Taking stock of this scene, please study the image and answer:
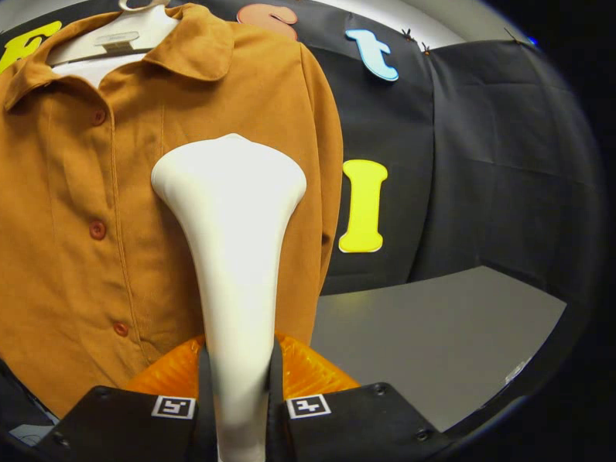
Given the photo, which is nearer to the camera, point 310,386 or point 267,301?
point 310,386

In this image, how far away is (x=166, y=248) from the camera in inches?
6.16

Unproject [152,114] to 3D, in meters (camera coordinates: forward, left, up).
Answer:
(0.139, 0.107, 0.100)

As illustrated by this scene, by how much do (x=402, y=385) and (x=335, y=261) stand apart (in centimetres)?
58.6

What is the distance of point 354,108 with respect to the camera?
671 mm

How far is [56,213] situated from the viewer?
4.60 inches

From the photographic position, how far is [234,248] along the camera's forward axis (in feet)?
0.37

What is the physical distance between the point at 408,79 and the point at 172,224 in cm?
100.6

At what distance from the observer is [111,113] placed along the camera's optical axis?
0.12m

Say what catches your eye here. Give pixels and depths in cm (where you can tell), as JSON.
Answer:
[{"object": "shirt", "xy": [67, 216], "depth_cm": 12.1}, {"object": "pale hanger", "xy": [119, 33]}, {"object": "grey desk", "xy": [439, 340], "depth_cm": 25.6}, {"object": "steamer", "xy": [231, 247], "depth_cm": 11.2}]

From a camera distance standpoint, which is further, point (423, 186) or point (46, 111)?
point (423, 186)

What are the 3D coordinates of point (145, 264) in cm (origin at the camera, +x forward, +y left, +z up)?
(15.0, 11.3, -2.8)

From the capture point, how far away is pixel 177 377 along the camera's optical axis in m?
0.08

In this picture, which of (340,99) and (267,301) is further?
(340,99)

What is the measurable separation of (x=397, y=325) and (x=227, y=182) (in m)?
0.29

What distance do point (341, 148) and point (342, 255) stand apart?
23.13 inches

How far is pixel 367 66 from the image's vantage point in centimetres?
64.1

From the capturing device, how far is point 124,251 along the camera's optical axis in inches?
5.60
